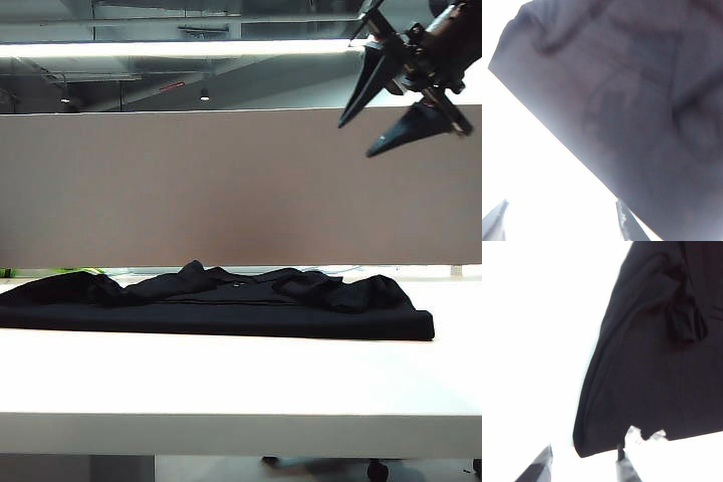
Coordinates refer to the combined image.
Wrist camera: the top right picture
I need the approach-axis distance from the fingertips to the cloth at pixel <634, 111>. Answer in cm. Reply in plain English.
The gripper's remaining advance to be level with the cloth at pixel <634, 111> is 19.3 centimeters.
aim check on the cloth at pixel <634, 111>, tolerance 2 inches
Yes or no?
no
